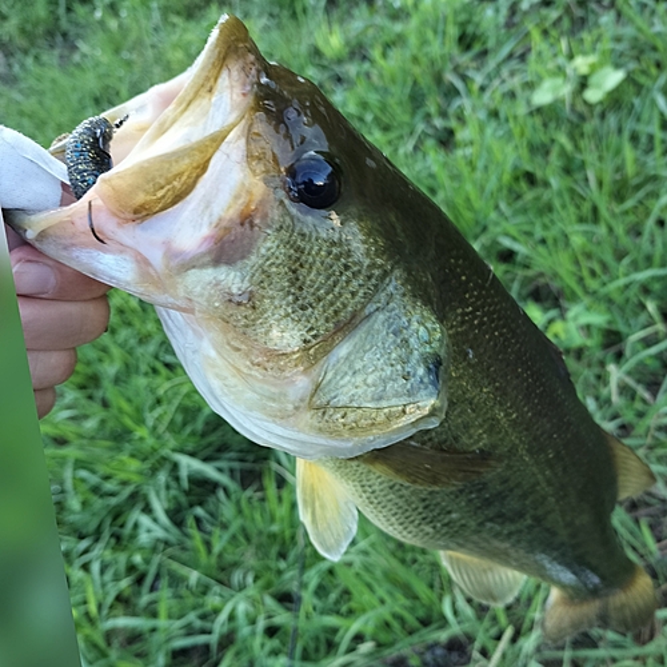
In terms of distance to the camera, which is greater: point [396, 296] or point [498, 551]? point [498, 551]
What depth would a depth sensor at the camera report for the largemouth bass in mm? approx. 484 millimeters
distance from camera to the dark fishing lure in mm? approx. 449 millimeters
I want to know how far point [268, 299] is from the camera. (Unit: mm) approx. 465 millimeters
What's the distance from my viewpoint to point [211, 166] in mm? approx. 441 millimeters
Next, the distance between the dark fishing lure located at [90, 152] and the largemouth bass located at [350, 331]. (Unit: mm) approx. 127 millimeters
